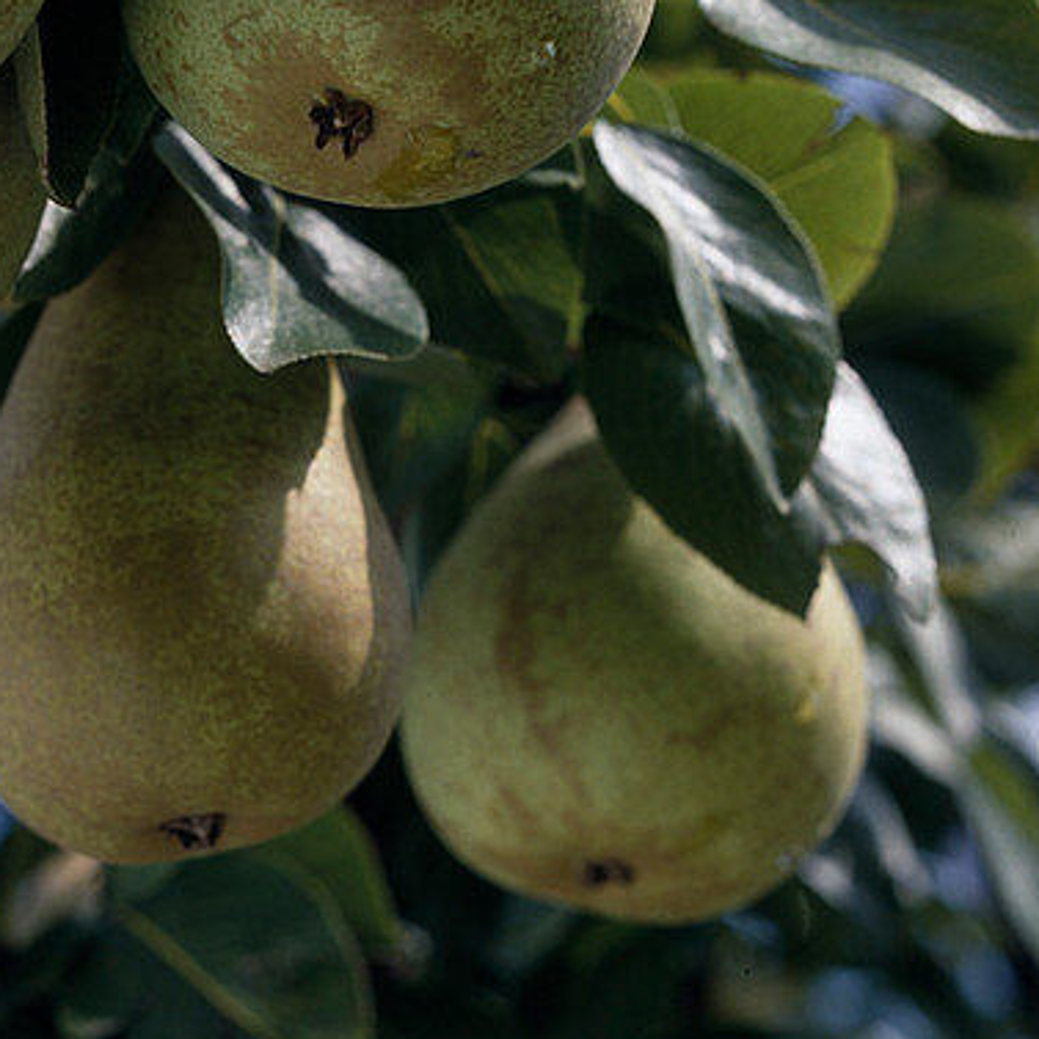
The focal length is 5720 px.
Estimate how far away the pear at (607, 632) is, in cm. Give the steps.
Edge pixels: (435, 569), (827, 836)
Real span ≈ 7.2 cm
Span in pixels = √((827 − 435)² + (836 − 569)²) = 474 px
Distance from the camera = focal length × real span ÷ span in pixels = 5720 × 7.2 ÷ 474 = 86.9 cm
